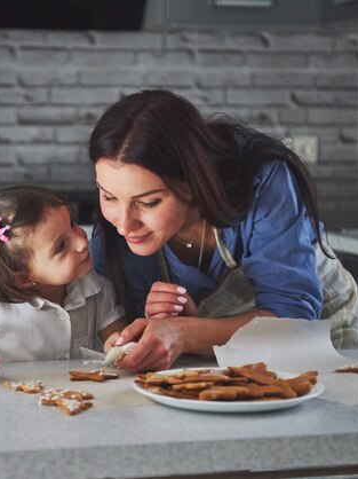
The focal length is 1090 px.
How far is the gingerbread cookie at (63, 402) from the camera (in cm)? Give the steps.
Opposite edges: (39, 399), (92, 405)
Physical size ≈ 6.9 cm
Size in pixels = √((92 − 39)² + (405 − 399)²) = 53 px
Depth = focal length × physical size ÷ size in pixels = 1090 × 6.9 ÷ 53 = 141.9 cm
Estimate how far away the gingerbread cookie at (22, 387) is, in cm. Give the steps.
Opposite edges: (5, 386), (44, 386)
Physical size ≈ 5.4 cm
Size in pixels = 44 − 5 = 39 px
Depth = focal length × physical size ÷ size in pixels = 1090 × 5.4 ÷ 39 = 150.9 cm
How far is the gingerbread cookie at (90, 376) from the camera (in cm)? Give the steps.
Opposite edges: (69, 375), (119, 375)
Physical size ≈ 7.1 cm
Size in pixels = 119 − 69 = 50 px
Depth = focal length × physical size ÷ size in pixels = 1090 × 7.1 ÷ 50 = 154.8 cm
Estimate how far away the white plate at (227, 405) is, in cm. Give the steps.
Opposite edges: (133, 389), (324, 389)
Physical size ≈ 23.2 cm
Size in pixels = 324 − 133 = 191 px
Depth = focal length × physical size ÷ size in pixels = 1090 × 23.2 ÷ 191 = 132.4 cm
